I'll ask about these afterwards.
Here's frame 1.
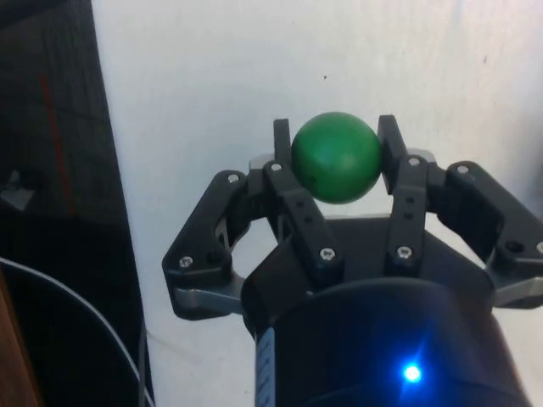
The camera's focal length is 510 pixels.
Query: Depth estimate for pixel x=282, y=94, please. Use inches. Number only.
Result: 16.3
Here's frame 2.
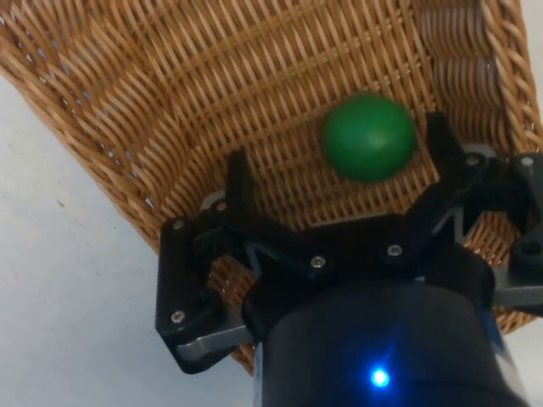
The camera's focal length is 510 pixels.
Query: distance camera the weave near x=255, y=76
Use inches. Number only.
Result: 10.2
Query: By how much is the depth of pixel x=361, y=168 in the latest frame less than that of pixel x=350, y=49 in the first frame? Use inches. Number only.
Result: 5.5
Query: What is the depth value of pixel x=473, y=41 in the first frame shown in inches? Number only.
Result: 14.4
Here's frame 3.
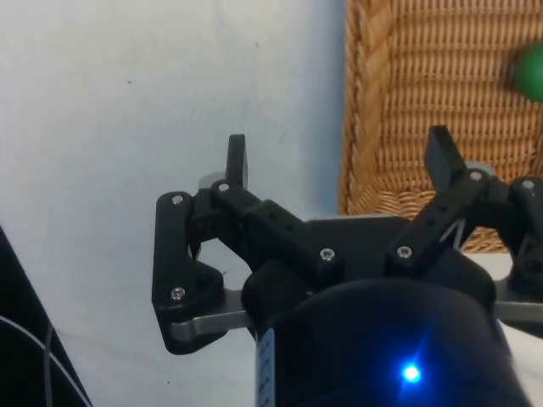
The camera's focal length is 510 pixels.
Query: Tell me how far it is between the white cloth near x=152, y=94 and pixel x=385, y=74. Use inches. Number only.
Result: 7.7
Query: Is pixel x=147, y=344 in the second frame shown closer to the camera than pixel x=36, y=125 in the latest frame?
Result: yes
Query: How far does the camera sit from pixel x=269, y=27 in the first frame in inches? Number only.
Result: 15.2
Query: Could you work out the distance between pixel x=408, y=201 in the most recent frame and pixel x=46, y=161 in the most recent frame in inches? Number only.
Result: 13.3
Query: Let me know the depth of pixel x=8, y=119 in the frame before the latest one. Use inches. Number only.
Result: 11.2
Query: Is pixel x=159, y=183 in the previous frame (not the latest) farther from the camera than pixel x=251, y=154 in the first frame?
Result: no
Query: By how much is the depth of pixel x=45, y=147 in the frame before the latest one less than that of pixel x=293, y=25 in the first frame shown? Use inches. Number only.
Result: 3.5
